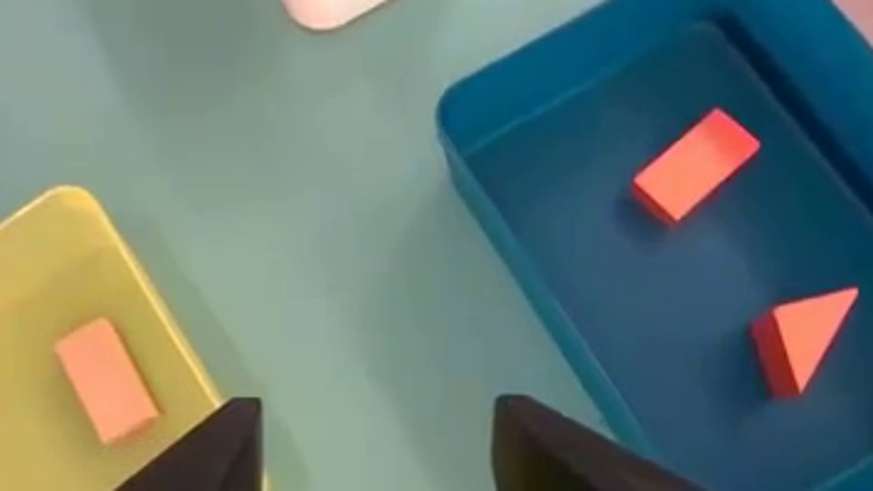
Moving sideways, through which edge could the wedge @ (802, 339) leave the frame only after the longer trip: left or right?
left
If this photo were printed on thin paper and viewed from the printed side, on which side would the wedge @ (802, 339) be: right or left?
right
